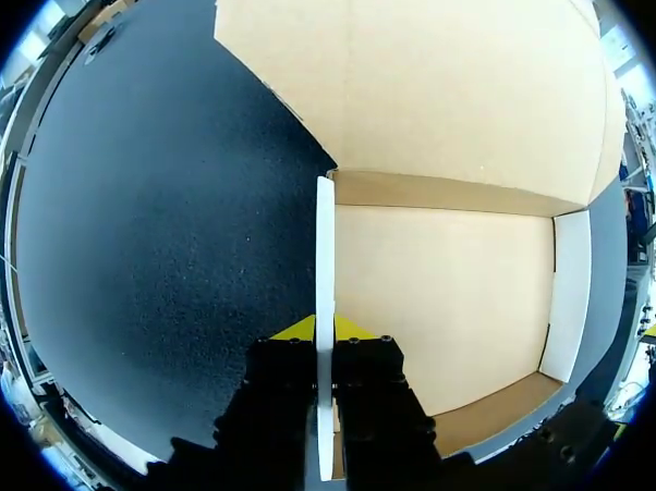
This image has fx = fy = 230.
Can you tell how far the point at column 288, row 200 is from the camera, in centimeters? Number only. 11.2
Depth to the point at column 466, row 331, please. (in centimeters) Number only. 11.1
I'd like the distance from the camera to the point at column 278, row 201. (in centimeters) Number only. 11.2
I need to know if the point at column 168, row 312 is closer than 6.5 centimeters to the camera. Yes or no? no
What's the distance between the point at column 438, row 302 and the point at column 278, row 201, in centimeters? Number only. 9.9
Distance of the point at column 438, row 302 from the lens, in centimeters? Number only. 11.1
